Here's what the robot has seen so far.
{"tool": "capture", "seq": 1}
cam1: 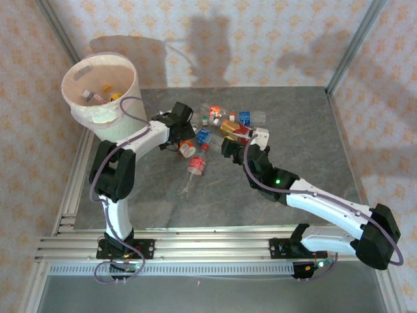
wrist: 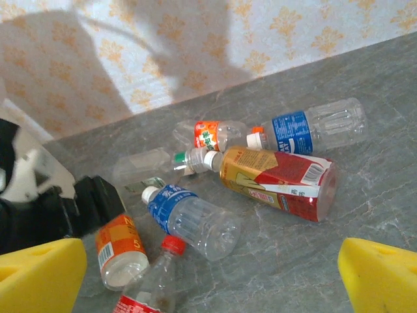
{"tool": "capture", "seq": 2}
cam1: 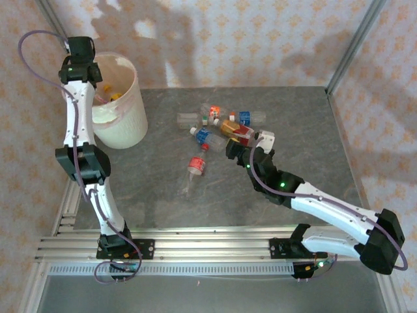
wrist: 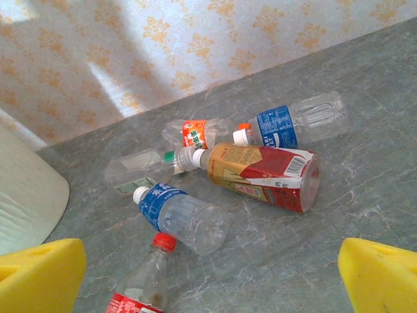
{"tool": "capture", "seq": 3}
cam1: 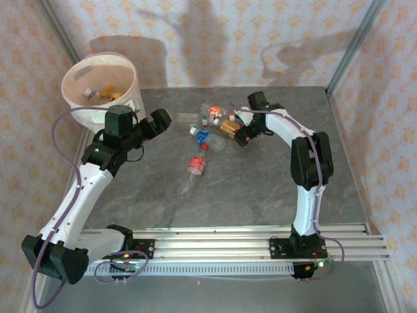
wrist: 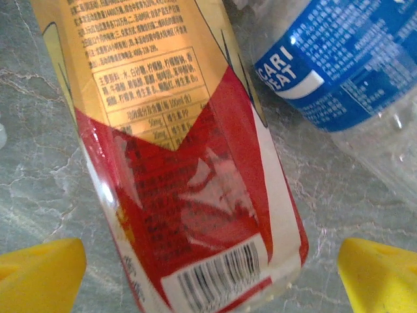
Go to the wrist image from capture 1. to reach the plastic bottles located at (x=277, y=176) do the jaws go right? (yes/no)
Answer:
Yes
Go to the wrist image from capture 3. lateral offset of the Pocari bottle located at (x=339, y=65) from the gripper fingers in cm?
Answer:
4.3 to the right
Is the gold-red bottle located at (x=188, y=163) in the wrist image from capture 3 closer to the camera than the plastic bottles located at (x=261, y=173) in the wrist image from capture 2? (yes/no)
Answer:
Yes
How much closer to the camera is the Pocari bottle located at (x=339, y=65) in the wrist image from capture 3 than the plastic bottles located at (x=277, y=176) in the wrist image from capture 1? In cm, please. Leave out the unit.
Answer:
21.6
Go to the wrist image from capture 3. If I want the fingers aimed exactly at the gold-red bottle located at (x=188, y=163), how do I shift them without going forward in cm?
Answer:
0.7 to the left and 3.7 up
